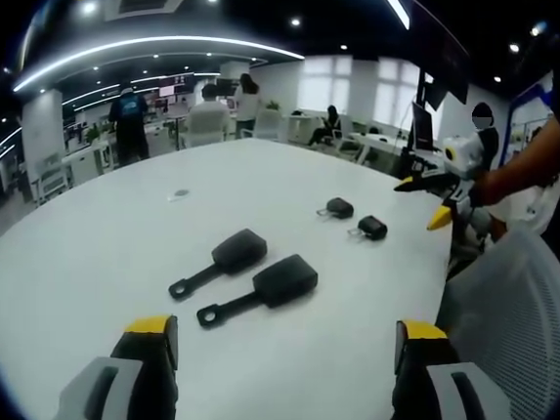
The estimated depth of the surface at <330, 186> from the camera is 61.2 cm.
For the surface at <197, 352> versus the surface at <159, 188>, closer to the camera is the surface at <197, 352>.
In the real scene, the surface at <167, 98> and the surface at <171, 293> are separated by 412.4 cm, point to point.
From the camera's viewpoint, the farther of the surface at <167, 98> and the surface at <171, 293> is the surface at <167, 98>.
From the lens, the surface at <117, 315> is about 18.7 cm away.
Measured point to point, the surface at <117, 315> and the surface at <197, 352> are 13.2 cm apart.
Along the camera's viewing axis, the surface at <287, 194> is 53.7 cm out.
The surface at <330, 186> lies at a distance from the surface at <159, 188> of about 52.8 cm.
